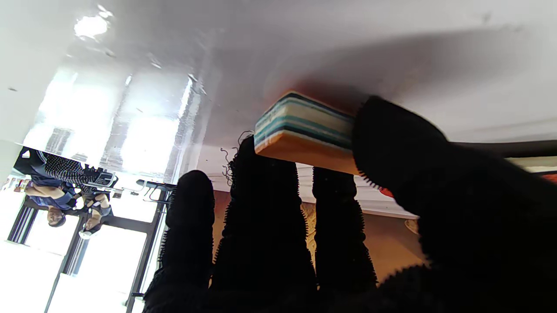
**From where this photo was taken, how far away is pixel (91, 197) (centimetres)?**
320.5

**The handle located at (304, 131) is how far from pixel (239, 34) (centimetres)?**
3.5

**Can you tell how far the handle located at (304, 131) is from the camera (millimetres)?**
79

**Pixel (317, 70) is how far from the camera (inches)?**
2.8

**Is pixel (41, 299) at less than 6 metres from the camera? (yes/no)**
Yes.

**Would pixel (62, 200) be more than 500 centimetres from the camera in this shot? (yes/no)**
No.

